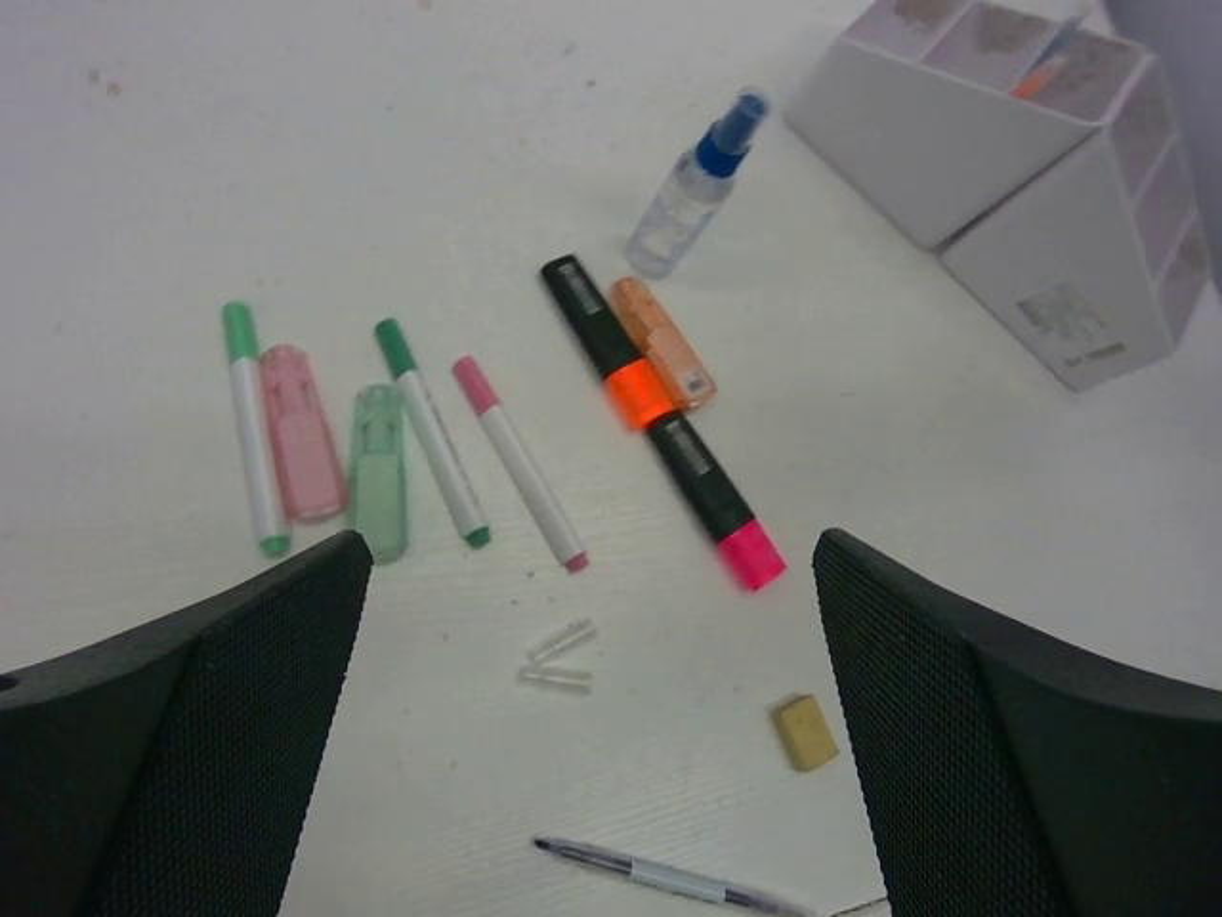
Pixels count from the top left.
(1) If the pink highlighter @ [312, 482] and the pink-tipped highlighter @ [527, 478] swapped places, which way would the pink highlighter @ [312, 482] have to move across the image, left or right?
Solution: right
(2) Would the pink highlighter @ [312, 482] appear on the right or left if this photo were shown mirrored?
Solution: right
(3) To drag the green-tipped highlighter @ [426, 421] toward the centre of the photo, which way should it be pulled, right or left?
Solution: right
